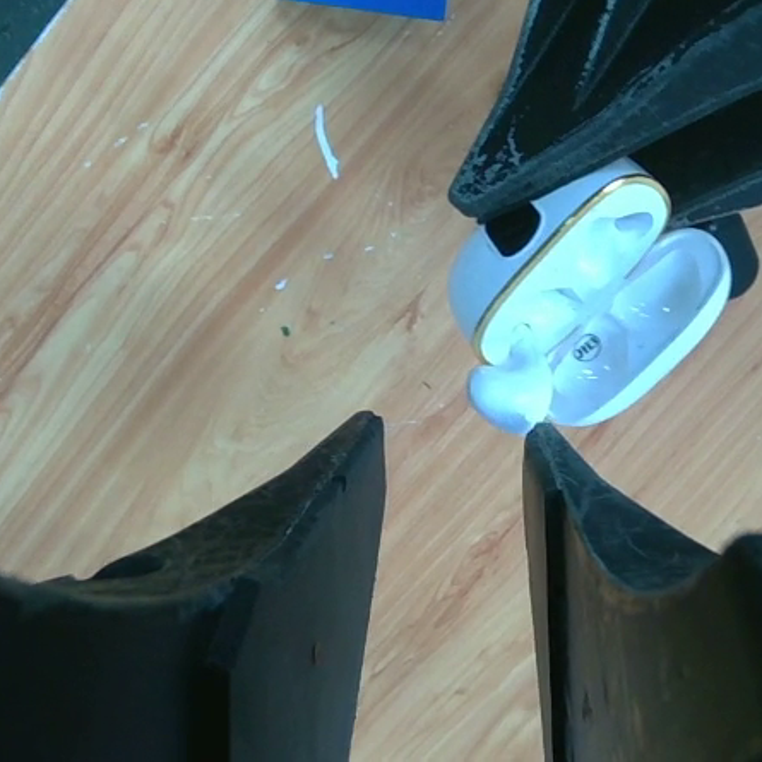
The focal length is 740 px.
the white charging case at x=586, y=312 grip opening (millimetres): 56
